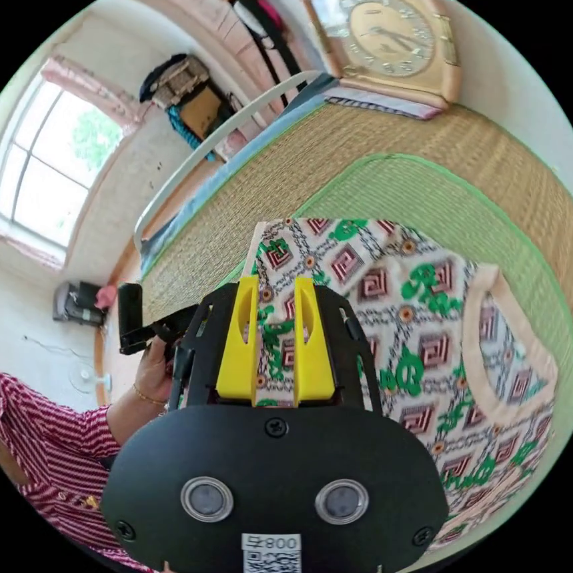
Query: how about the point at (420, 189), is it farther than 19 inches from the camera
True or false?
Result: False.
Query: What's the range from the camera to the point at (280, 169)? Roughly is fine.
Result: 17 inches.
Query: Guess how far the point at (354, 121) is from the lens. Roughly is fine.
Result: 15 inches.
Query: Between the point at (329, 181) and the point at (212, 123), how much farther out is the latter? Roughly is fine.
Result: 42 inches.
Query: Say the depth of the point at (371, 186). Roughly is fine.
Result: 12 inches.
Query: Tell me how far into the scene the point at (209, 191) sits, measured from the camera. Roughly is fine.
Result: 22 inches.
